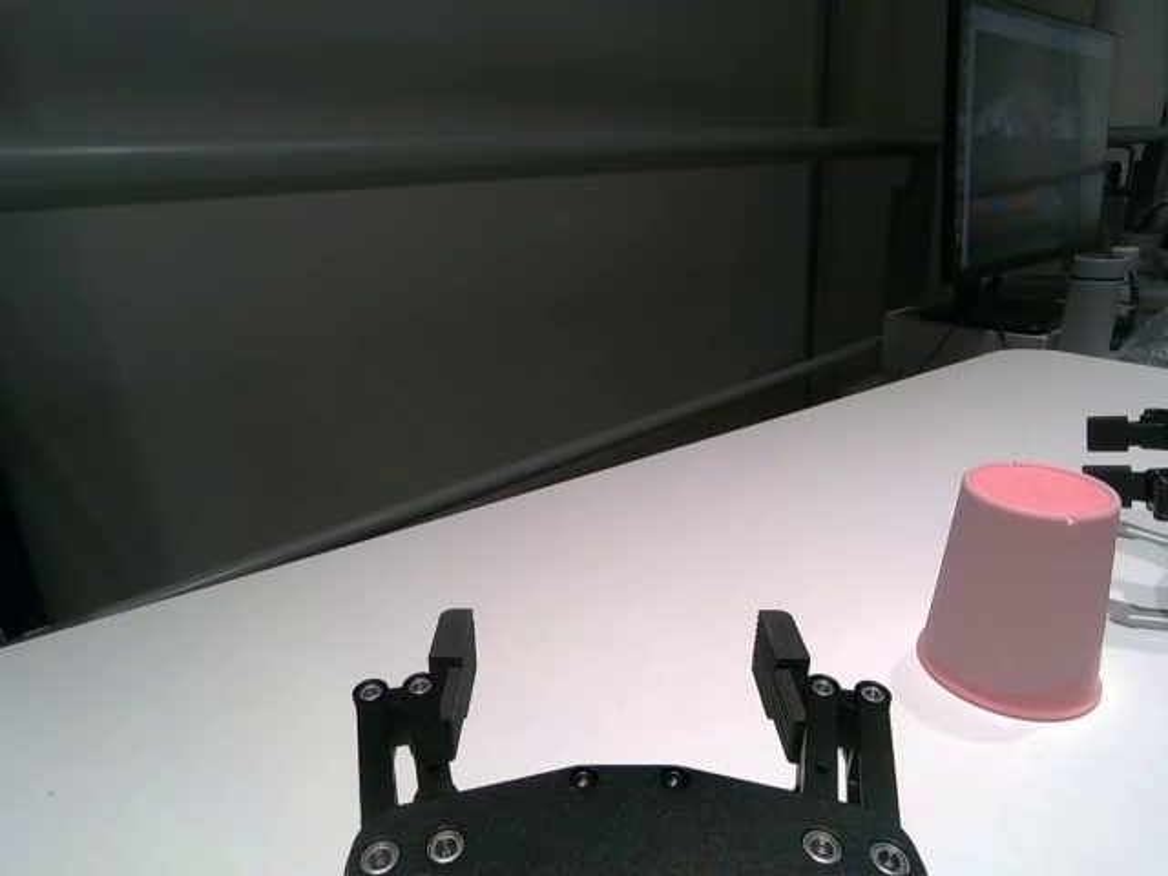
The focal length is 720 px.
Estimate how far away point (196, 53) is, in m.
0.70
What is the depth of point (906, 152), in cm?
122.5
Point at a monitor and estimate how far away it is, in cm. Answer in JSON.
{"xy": [1028, 81], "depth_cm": 105.6}
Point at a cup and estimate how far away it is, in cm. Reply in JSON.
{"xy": [1011, 639], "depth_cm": 26.3}
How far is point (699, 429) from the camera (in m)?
1.18
